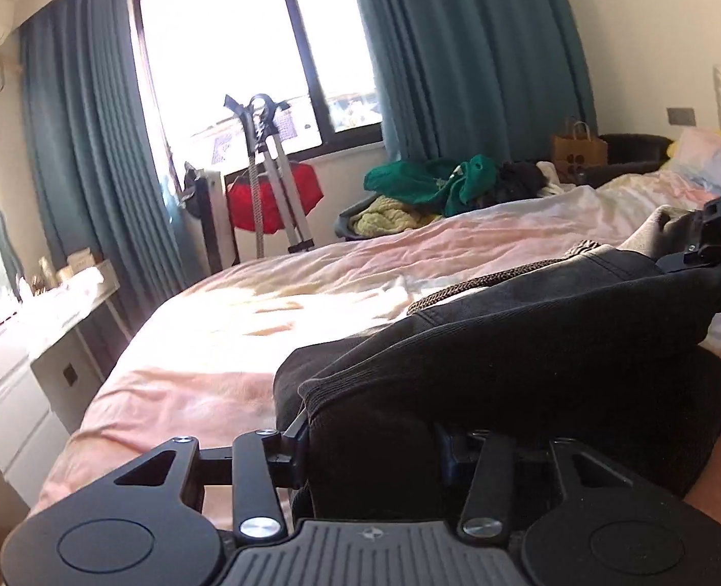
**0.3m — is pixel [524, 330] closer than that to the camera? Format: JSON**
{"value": true}

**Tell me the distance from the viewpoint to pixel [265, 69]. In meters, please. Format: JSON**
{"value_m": 1.739}

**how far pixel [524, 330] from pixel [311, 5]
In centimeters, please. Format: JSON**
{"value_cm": 219.8}

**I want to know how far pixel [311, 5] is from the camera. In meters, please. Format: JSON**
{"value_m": 1.616}

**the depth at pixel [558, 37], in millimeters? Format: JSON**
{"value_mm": 1558}

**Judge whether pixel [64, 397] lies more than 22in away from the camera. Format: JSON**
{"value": true}

